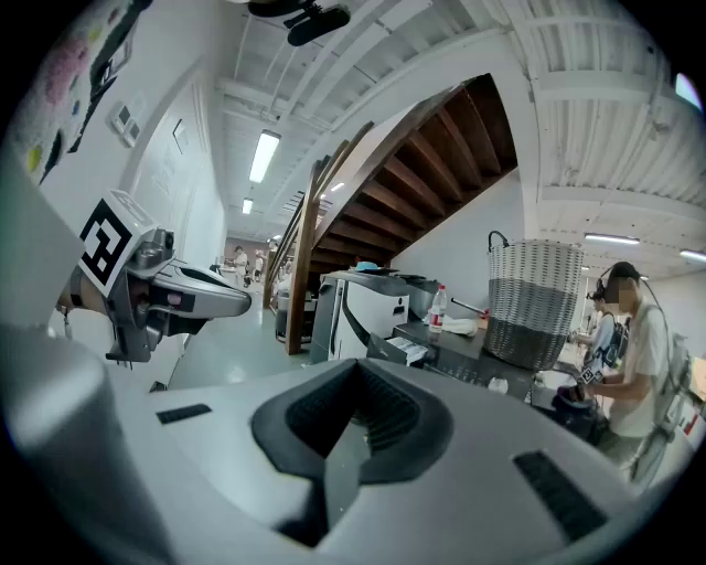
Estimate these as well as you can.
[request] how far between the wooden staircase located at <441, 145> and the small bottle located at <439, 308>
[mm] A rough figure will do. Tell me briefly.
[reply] Estimated: 1350 mm.
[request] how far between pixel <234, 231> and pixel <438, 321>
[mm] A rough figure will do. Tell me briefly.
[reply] Estimated: 5458 mm.
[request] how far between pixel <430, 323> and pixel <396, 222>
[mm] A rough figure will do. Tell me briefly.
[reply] Estimated: 1507 mm.
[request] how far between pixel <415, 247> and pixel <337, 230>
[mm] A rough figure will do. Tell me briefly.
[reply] Estimated: 1139 mm.
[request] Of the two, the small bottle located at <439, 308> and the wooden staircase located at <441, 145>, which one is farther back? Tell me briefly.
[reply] It would be the wooden staircase.
